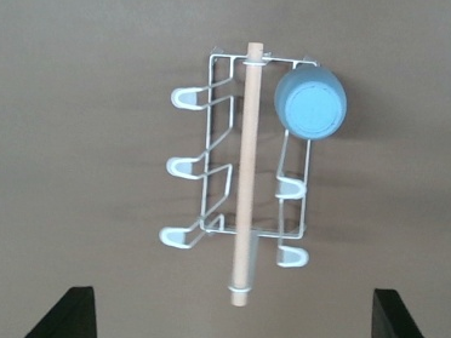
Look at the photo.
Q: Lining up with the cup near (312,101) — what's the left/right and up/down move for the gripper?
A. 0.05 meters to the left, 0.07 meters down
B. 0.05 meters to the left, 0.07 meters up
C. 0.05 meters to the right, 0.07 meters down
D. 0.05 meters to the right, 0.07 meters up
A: D.
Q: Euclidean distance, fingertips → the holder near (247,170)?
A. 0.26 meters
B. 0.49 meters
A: A.
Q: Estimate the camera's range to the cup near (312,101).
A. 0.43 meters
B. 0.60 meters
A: A.
